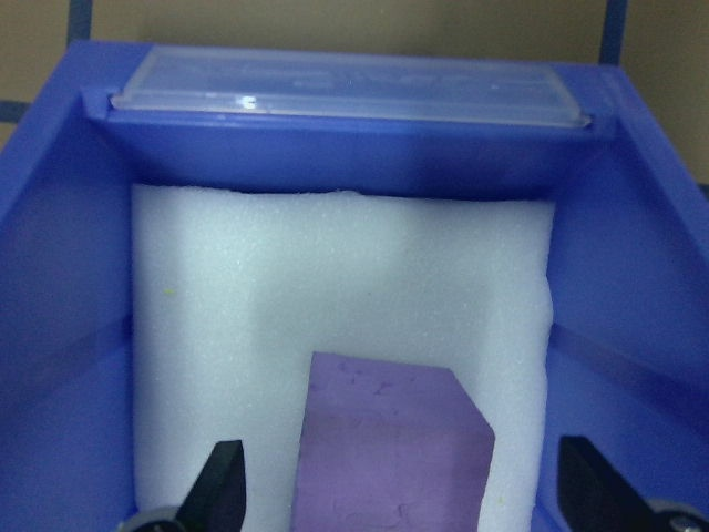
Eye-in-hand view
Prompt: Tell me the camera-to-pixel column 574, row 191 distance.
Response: 8.2 in

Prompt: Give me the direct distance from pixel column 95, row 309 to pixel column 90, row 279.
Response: 0.5 in

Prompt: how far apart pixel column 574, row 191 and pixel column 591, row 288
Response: 1.6 in

